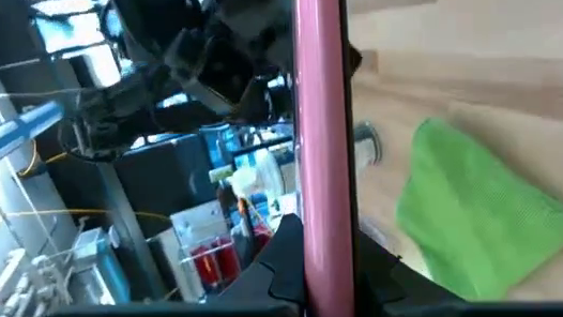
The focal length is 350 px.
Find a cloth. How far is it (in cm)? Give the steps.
Location: (488, 226)
Edges: (409, 178), (536, 268)
Apparent span = √((536 − 409)² + (268 − 178)²) = 156 px
Physical span ≈ 15.8 cm
Distance = focal length × physical span ÷ apparent span = 350 × 15.8 ÷ 156 = 35.4 cm
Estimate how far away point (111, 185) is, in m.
4.006
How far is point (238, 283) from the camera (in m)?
0.065
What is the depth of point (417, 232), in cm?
43.4
